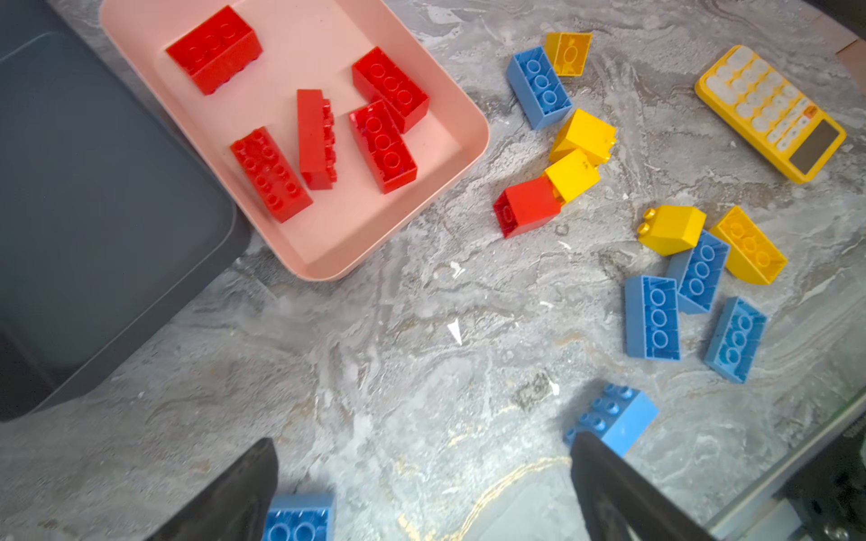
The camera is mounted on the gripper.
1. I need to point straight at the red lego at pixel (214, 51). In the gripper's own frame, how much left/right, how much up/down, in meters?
In the gripper frame, pointing the fingers straight at the red lego at pixel (214, 51) calls for a shift of 0.167 m to the left and 0.133 m up.
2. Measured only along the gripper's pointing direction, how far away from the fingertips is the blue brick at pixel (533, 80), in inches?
Still 10.5 in.
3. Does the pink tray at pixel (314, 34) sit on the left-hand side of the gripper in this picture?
yes
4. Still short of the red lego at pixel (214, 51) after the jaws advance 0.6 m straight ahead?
no
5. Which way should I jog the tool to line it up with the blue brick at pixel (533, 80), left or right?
Right.
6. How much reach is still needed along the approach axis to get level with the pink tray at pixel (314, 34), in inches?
11.4 in or so.
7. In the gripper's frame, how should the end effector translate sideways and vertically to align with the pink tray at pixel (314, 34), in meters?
In the gripper's own frame, pointing the fingers straight at the pink tray at pixel (314, 34) calls for a shift of 0.099 m to the left and 0.152 m up.
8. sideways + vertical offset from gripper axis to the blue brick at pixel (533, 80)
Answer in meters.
Shift 0.106 m to the right and 0.117 m up.
